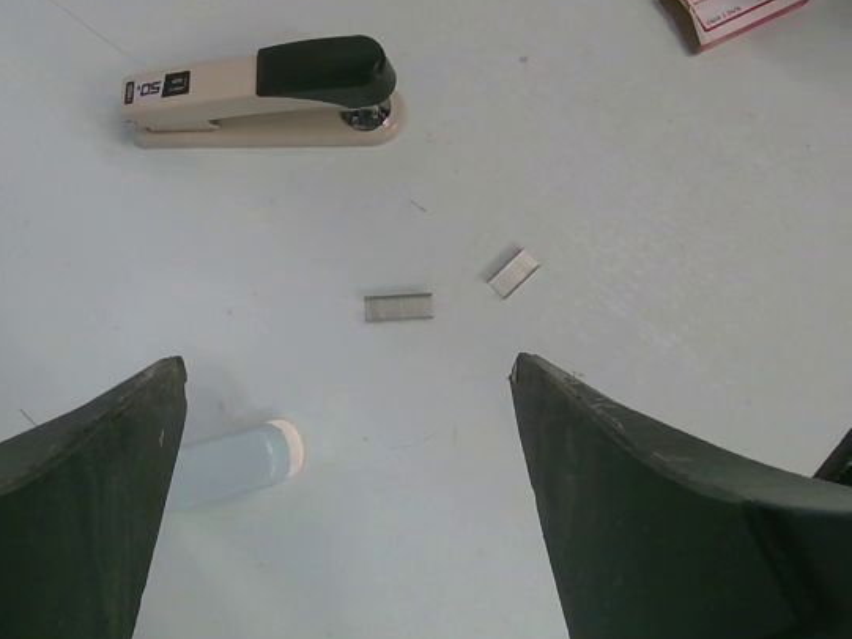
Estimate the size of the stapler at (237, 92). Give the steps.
Physical size ≈ 14.3 cm
Endpoints: (121, 95), (394, 90)
Size in pixels = √((394 − 121)² + (95 − 90)²) = 273 px
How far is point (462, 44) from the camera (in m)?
0.35
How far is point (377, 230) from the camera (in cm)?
33.2
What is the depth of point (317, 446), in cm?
31.5
